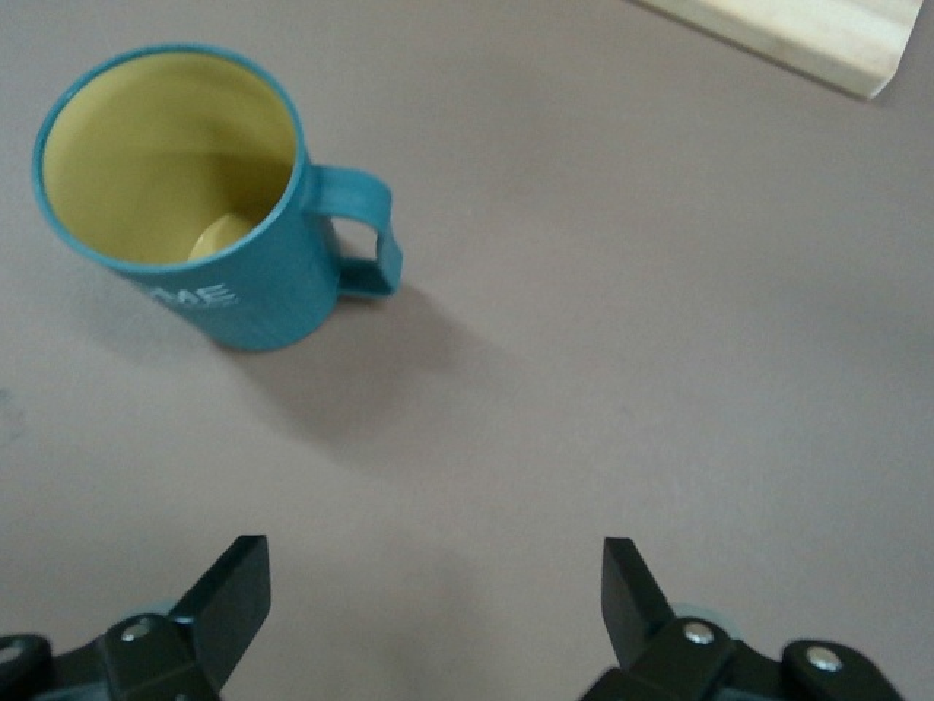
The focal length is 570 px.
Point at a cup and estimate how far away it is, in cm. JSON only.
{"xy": [177, 175], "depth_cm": 23.3}
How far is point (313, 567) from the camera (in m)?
0.234
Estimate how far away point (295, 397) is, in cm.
25.3
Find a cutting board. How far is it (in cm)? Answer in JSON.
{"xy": [848, 44], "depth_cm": 29.8}
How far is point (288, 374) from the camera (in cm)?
25.6
